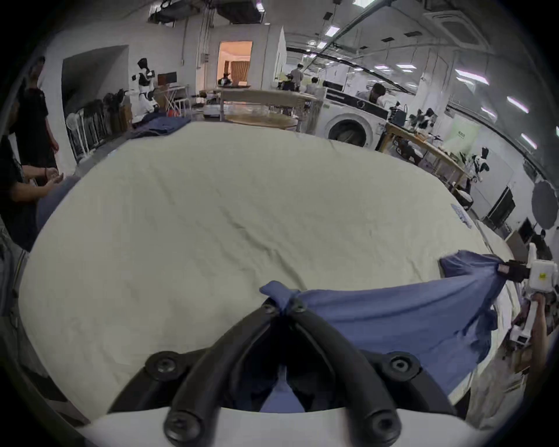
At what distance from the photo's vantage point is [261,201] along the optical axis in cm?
35.2

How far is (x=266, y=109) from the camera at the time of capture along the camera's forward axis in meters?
1.54

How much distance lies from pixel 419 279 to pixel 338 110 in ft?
4.29

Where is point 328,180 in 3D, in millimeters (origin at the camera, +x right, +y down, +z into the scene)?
(142, -127, 462)

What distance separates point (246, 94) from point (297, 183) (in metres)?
1.17

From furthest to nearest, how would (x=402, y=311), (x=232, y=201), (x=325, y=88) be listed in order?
1. (x=325, y=88)
2. (x=232, y=201)
3. (x=402, y=311)

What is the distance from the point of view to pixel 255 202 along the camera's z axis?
0.35 meters

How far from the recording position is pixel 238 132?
2.151ft

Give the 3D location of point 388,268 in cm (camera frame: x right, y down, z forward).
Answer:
(22.1, 9.0, 28.4)

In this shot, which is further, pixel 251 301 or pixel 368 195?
pixel 368 195

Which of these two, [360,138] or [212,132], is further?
[360,138]

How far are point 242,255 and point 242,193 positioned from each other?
0.508ft

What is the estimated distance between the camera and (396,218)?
39.9cm

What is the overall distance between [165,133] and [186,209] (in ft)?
1.76

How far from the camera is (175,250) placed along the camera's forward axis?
240 mm

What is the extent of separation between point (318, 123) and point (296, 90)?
149.4 cm

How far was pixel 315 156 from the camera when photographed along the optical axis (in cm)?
57.5

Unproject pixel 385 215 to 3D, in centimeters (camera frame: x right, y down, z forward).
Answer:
(29.2, -2.4, 39.8)

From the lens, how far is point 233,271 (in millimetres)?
238

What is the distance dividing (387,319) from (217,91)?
1.60m

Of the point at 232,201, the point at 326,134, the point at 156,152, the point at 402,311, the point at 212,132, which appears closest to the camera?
the point at 402,311

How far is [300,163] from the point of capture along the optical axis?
510 mm
